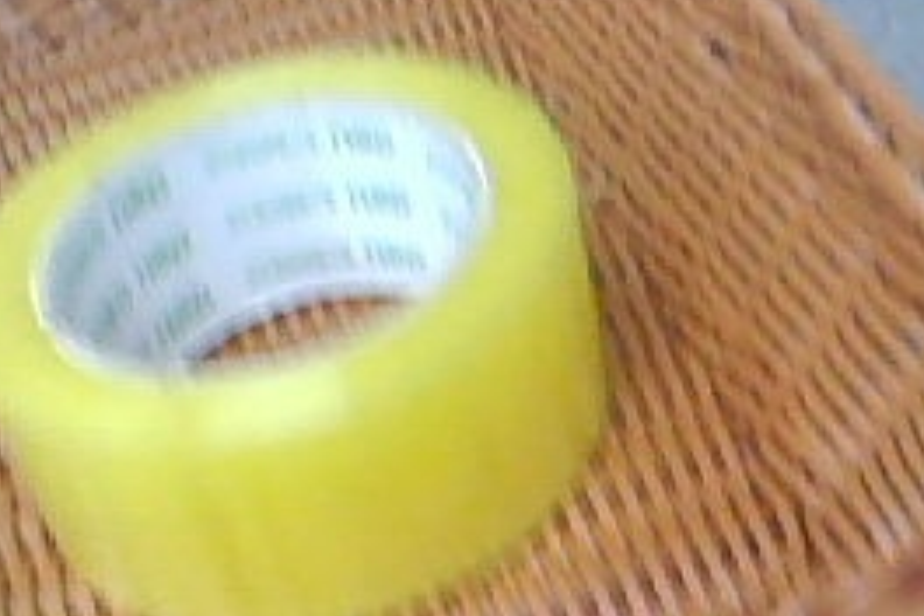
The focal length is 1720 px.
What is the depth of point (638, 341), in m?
0.339
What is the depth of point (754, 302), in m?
0.316
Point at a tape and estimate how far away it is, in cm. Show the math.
Pixel: (306, 488)
Opposite edges: (30, 486), (575, 192)
Size in the image = sqrt((575 - 30)^2 + (486 - 192)^2) = 619 px
Actual size ≈ 10.2 cm
Depth = focal length * actual size / size in the image = 1720 * 10.2 / 619 = 28.3 cm
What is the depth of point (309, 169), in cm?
33.6
